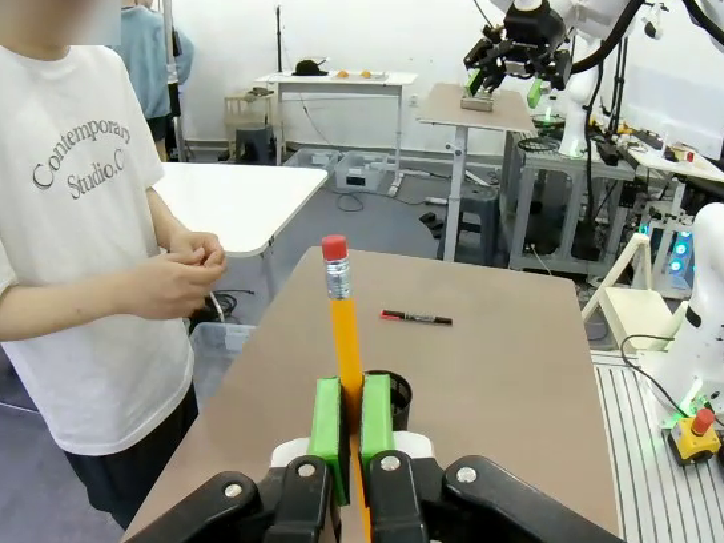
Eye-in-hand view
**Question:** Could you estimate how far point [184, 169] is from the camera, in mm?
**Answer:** About 1599 mm.

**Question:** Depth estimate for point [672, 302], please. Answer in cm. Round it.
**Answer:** About 250 cm.

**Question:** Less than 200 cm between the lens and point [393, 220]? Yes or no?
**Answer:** No.

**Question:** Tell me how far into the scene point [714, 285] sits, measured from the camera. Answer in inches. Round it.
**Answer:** About 29 in.

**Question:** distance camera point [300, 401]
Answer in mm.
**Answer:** About 702 mm.

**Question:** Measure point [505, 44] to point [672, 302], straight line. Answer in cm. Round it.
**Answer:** About 256 cm.

